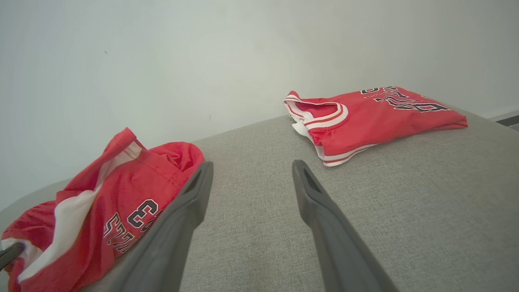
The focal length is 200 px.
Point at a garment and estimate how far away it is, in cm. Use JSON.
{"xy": [80, 229], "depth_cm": 18.5}
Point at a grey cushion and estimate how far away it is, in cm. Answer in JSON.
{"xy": [424, 192], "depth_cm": 19.4}
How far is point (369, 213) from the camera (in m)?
0.19
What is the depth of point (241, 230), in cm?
20.9
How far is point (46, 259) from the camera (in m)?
0.17
